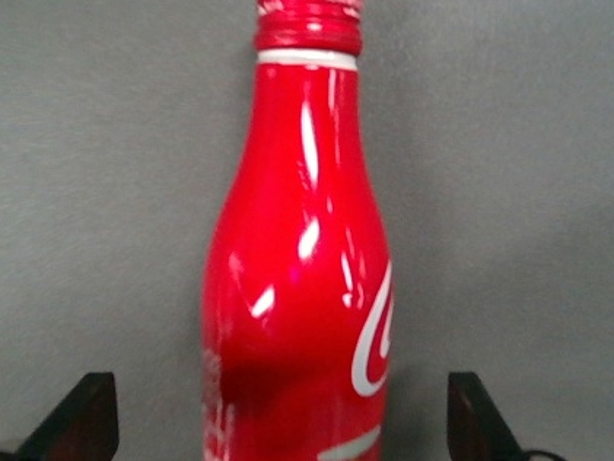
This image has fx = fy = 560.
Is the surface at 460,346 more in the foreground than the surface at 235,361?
No

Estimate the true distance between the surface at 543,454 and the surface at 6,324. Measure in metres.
Roughly 0.162 m

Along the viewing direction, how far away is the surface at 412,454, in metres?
Roughly 0.188 m

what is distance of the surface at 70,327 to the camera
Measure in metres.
Roughly 0.184 m

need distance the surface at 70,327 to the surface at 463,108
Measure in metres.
Roughly 0.143 m

